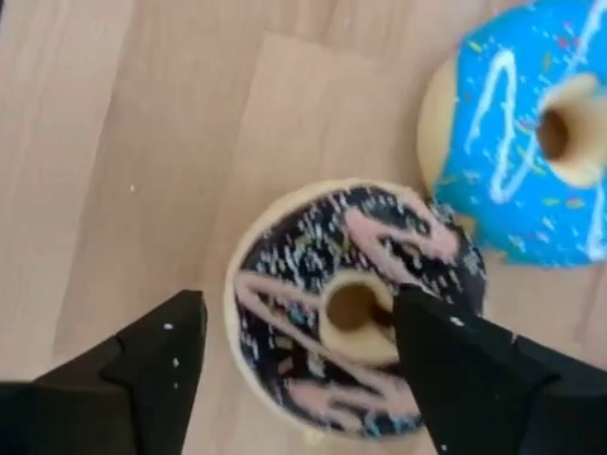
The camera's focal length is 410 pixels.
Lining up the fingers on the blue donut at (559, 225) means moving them 0.077 m right and 0.015 m up.
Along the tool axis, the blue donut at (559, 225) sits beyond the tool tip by 0.016 m.
